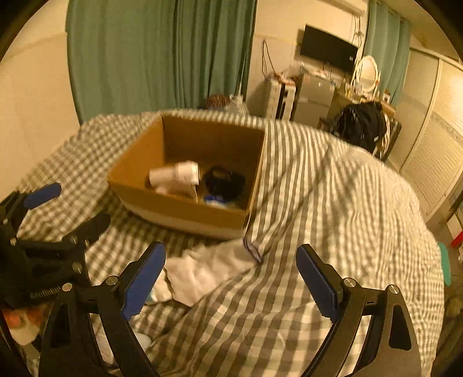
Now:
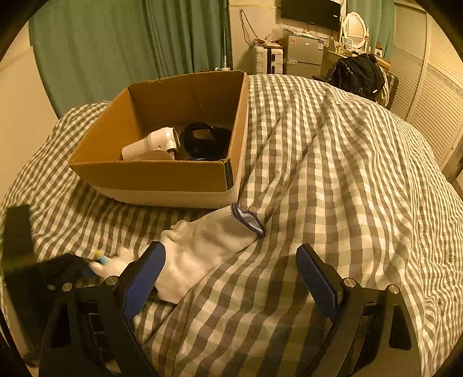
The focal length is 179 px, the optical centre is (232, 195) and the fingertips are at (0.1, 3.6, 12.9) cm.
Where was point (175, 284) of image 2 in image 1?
[191, 291]
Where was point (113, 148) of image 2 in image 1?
[141, 169]
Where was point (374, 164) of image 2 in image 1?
[353, 220]
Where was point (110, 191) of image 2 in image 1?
[137, 209]
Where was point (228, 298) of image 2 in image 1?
[237, 304]
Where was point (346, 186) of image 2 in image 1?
[327, 236]
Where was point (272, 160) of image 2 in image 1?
[275, 207]
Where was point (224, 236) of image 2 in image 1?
[234, 259]
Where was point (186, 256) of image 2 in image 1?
[204, 271]
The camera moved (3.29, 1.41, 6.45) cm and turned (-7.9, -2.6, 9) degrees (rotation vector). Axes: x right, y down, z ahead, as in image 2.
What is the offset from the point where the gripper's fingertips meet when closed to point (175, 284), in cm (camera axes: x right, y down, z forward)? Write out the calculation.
In image 1: (191, 291)
Lens distortion: too large to triangulate
Depth by eye ≈ 14.6 cm
Right of the camera ≈ -5.3 cm
Down from the camera ≈ 8.3 cm
Offset = (right, down, depth) - fingertips = (-5.3, 8.3, 14.6) - (0.1, 3.6, 12.9) = (-5.4, 4.7, 1.7) cm
Between the fingers? no
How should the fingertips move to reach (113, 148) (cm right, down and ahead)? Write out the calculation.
In image 1: (141, 169)
Lens distortion: too large to triangulate
Depth by eye ≈ 24.4 cm
Right of the camera ≈ -20.0 cm
Down from the camera ≈ -7.9 cm
Offset = (right, down, depth) - fingertips = (-20.0, -7.9, 24.4) - (0.1, 3.6, 12.9) = (-20.1, -11.5, 11.5) cm
Between the fingers? no
